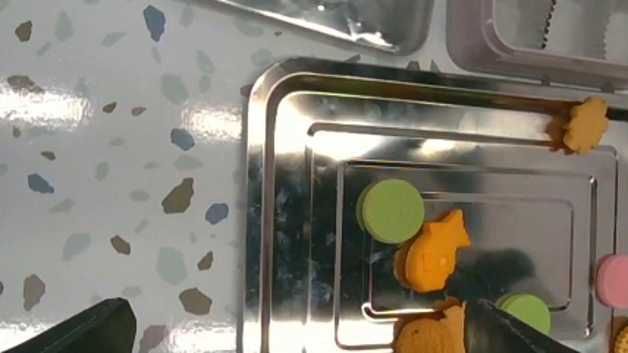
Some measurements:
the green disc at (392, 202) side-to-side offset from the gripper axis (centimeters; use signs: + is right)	+5
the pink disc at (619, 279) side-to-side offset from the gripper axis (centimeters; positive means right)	+24
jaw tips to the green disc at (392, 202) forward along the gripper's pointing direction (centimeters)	19
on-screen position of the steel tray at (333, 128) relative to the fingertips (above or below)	above
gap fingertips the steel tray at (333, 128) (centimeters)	25
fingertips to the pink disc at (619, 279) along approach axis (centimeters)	18
